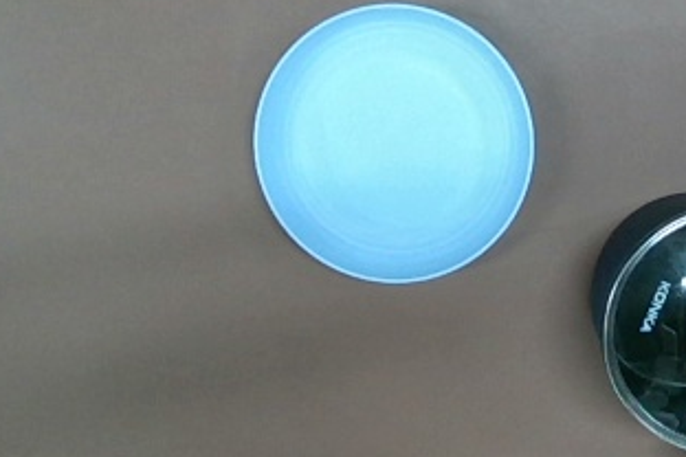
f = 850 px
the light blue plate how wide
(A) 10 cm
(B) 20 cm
B
